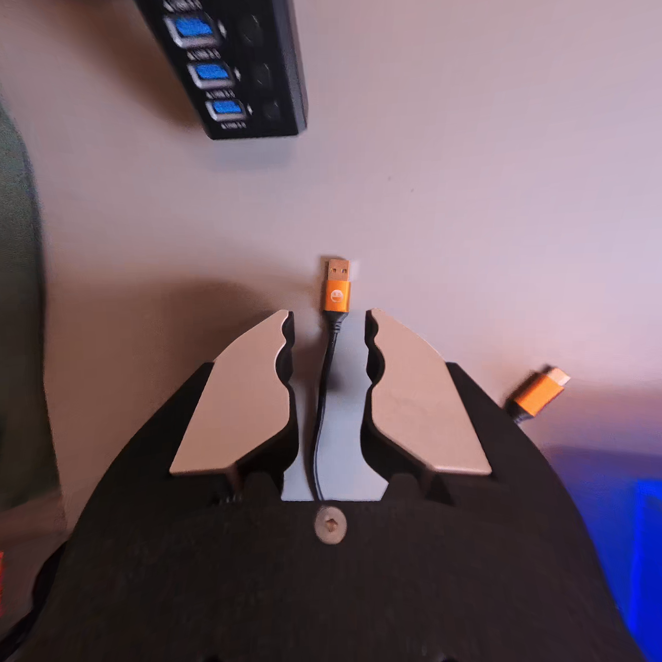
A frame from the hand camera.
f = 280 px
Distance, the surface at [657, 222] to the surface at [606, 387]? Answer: around 3.4 inches
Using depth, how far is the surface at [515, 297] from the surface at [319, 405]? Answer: around 4.9 inches
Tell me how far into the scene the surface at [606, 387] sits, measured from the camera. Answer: around 5.6 inches
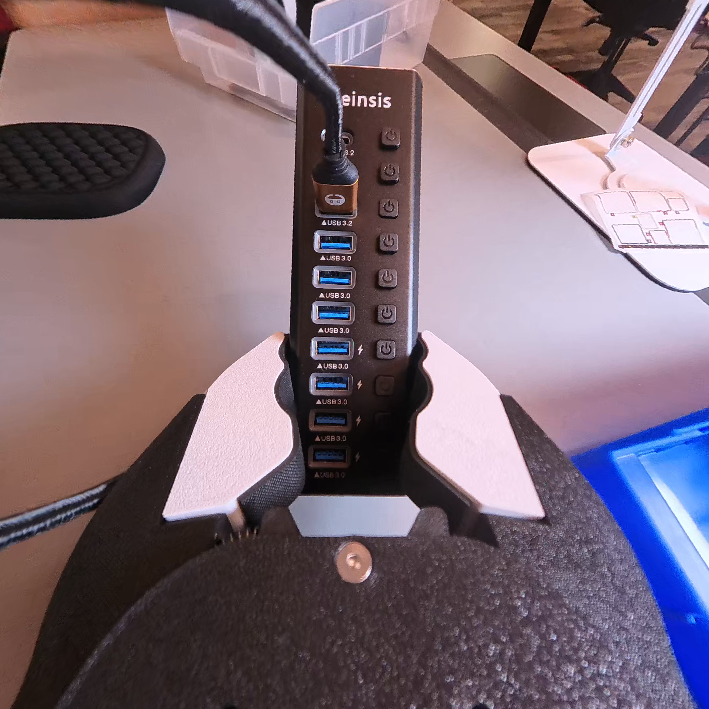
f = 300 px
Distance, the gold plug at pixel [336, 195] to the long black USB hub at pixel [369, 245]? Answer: around 0.8 inches
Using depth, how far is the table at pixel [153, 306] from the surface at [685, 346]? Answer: around 16.2 inches
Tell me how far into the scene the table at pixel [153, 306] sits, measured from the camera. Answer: around 8.9 inches
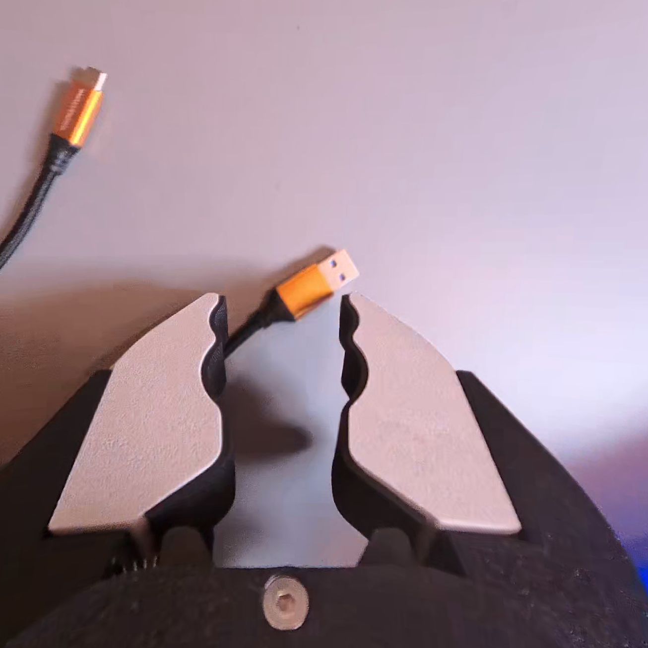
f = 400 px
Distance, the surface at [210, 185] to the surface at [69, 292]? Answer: around 2.6 inches
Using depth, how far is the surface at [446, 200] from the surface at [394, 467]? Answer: around 4.8 inches
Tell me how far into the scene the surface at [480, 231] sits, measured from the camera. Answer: around 6.5 inches
